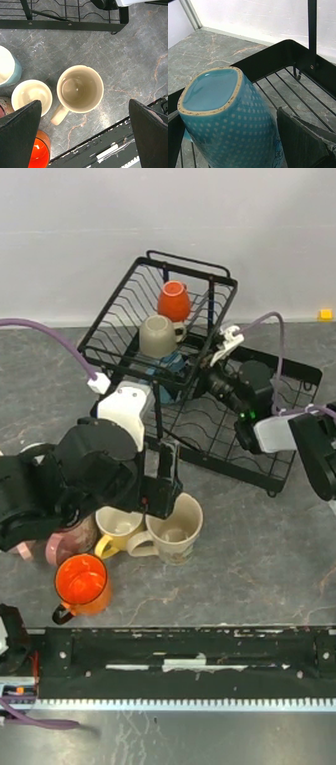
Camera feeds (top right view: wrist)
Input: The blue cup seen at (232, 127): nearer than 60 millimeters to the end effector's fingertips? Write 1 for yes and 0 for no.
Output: 1
